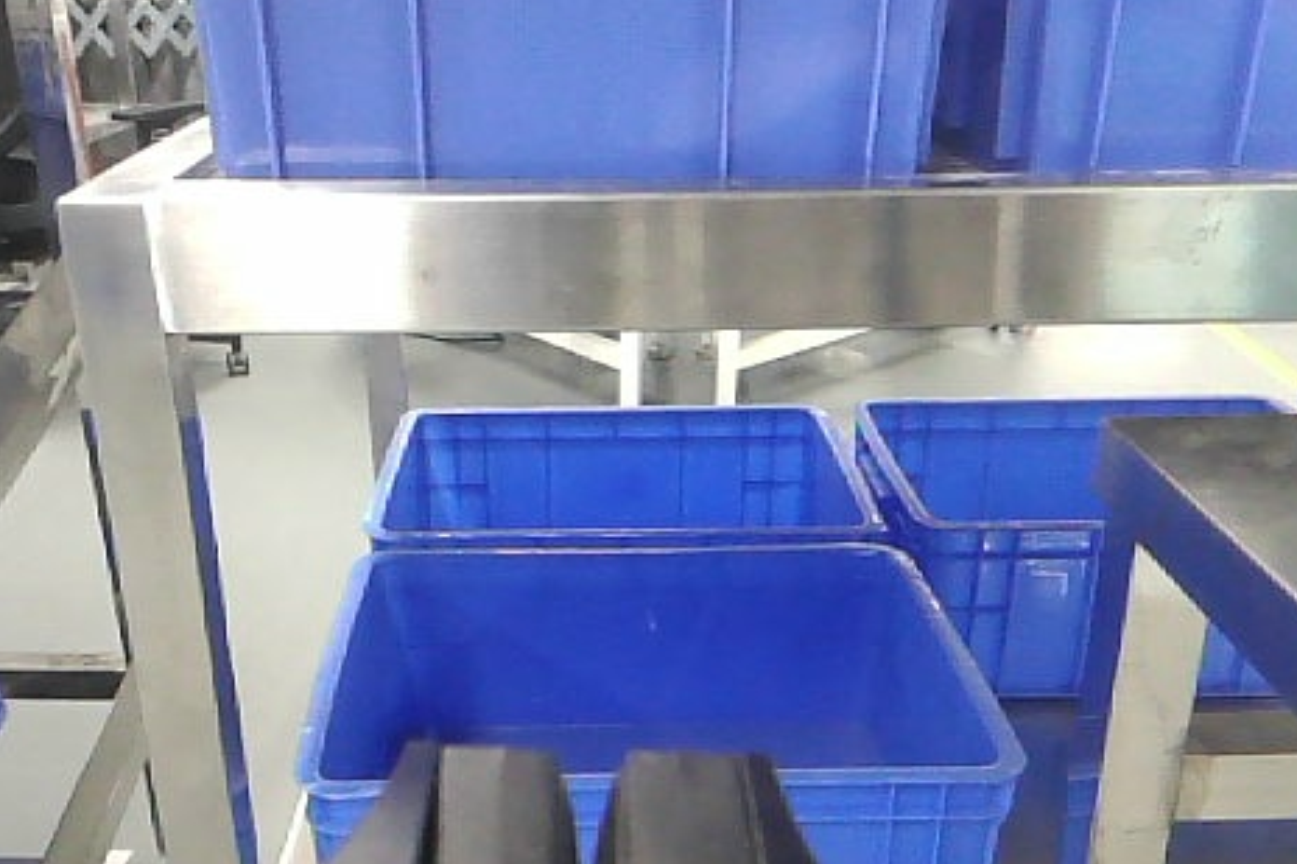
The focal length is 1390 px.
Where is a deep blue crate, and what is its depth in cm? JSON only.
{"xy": [809, 655], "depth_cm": 109.4}
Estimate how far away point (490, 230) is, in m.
0.585
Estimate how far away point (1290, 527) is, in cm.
54.0
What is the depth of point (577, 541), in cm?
108.2
